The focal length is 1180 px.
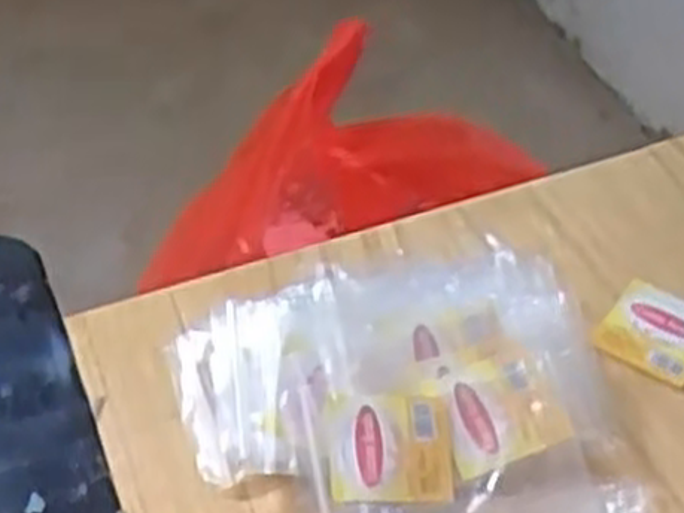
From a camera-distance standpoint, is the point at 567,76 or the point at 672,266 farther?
the point at 567,76

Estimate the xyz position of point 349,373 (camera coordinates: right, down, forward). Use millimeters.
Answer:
(3, 43, 435)

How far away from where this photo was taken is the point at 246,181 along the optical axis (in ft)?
2.591

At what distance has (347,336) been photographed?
44.5 cm

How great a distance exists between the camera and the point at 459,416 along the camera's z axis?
42.8cm

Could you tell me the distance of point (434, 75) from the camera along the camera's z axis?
1.420m

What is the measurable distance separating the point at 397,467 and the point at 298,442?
3.5 cm

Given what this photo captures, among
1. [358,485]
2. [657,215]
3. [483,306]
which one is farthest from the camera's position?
[657,215]

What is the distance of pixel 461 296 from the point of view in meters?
0.460

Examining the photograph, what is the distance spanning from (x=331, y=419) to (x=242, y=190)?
40.2cm

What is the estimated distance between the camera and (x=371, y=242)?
50.9 centimetres

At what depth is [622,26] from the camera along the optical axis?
151.8cm

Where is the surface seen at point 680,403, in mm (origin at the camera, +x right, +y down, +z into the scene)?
(127, 55, 450)

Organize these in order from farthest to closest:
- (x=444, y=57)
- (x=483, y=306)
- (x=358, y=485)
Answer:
(x=444, y=57) > (x=483, y=306) > (x=358, y=485)

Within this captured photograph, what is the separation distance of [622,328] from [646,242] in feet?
0.180

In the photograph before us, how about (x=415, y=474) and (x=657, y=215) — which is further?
(x=657, y=215)

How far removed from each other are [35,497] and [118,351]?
0.081 meters

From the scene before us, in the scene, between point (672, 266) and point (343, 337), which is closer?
point (343, 337)

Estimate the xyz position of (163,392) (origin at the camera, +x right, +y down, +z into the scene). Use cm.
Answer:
(-7.0, 5.3, 46.2)

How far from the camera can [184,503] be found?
0.417 m

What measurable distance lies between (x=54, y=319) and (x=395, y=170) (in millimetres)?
365

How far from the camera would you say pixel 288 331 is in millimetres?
446

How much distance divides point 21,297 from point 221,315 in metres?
0.092
